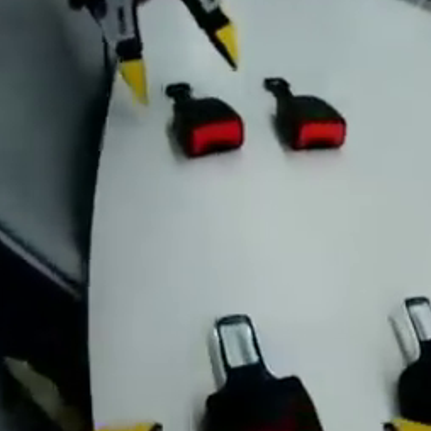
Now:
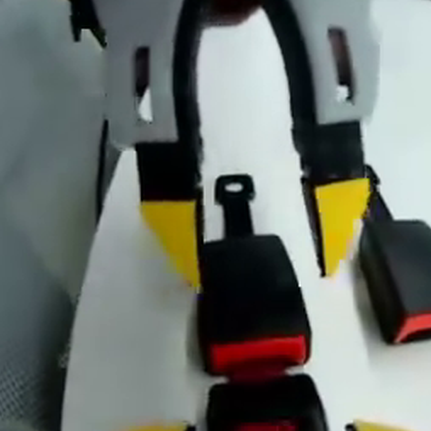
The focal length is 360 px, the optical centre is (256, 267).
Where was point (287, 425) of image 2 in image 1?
moved
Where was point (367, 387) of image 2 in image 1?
[283, 170]
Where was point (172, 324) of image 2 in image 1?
[159, 149]
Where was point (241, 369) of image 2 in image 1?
[206, 150]
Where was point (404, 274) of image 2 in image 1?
[299, 111]
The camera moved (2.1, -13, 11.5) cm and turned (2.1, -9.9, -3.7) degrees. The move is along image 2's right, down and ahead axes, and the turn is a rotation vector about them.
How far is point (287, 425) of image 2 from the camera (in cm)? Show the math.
Match in image 1: it moved, so can't triangulate
Estimated depth ~ 13.2 cm
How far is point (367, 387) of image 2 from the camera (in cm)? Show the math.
Match in image 1: (283, 170)
Lens distortion: too large to triangulate
Estimated depth ~ 17.2 cm
